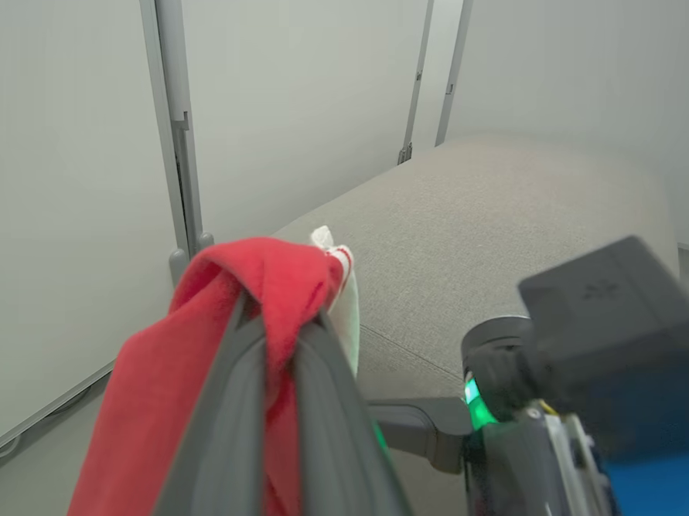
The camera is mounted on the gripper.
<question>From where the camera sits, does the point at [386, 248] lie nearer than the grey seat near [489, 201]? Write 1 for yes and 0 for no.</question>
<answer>1</answer>
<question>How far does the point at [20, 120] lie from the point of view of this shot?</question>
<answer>Approximately 42.0 cm</answer>
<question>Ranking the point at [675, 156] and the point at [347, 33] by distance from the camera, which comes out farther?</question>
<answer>The point at [675, 156]</answer>
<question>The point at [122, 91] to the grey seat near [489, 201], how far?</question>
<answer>Approximately 63.3 cm</answer>
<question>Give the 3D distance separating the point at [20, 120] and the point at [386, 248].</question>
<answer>Approximately 51.8 cm</answer>
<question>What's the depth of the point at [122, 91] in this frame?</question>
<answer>Approximately 52.7 cm</answer>
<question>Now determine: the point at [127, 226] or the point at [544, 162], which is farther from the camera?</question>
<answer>The point at [544, 162]</answer>
